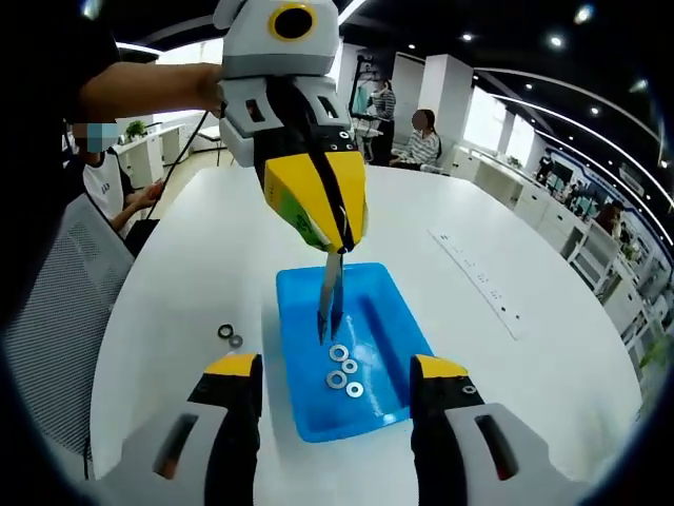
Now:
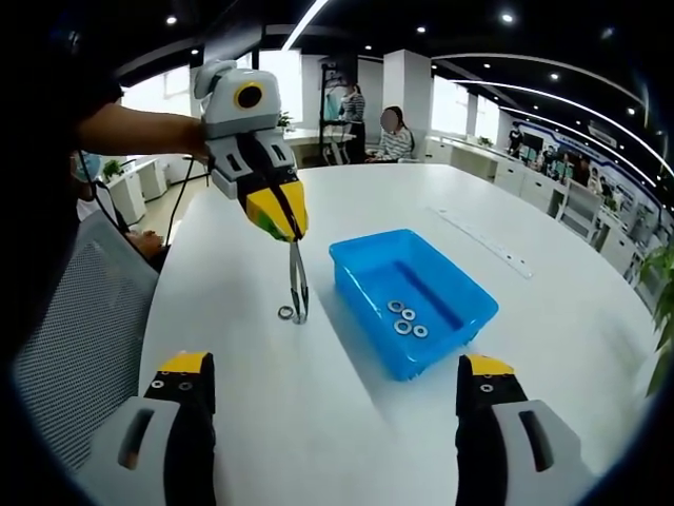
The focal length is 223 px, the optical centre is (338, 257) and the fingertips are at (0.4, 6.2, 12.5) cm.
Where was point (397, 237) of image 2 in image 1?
[366, 271]
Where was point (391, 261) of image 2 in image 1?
[356, 297]
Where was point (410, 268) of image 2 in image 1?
[375, 308]
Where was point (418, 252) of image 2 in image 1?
[384, 293]
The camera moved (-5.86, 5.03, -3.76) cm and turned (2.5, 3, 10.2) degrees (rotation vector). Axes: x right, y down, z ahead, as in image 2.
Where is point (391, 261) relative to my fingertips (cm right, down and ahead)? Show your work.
Match in image 1: (356, 297)
Lens distortion: small
Without the rotation = (356, 297) rotated by (-2.5, -3, -10.2) degrees = (352, 304)
Parallax in y = 304 - 261 = 43 px
Pixels from centre = 304 - 257 = 47 px
Depth = (focal length * move down - pixels from centre * move ahead) / parallax = (223 * 5.03 - 47 * (-3.76)) / 43 = (1121.69 - (-176.72)) / 43 = 1298.41 / 43 = 30.2 cm
Right of the camera = (x - centre x) * depth / focal length = (391 - 338) * 30.2 / 223 = 7.2 cm
Down from the camera = (y - centre y) * depth / focal length = (261 - 257) * 30.2 / 223 = 0.5 cm
From the fingertips = (right, down, depth) - fingertips = (7.2, 0.5, 30.2) - (0.4, 6.2, 12.5) = (6.8, -5.7, 17.7) cm
Between the fingers? no
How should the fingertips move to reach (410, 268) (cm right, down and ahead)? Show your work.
Match in image 1: (375, 308)
Lens distortion: small
Without the rotation = (375, 308) rotated by (-2.5, -3, -10.2) degrees = (373, 311)
Parallax in y = 311 - 268 = 43 px
Pixels from centre = 311 - 257 = 54 px
Depth = (focal length * move down - pixels from centre * move ahead) / parallax = (223 * 5.03 - 54 * (-3.76)) / 43 = (1121.69 - (-203.04)) / 43 = 1324.73 / 43 = 30.8 cm
Right of the camera ~ 10.3 cm
Down from the camera ~ 1.5 cm
From the fingertips = (right, down, depth) - fingertips = (10.3, 1.5, 30.8) - (0.4, 6.2, 12.5) = (9.9, -4.7, 18.3) cm
Between the fingers? no
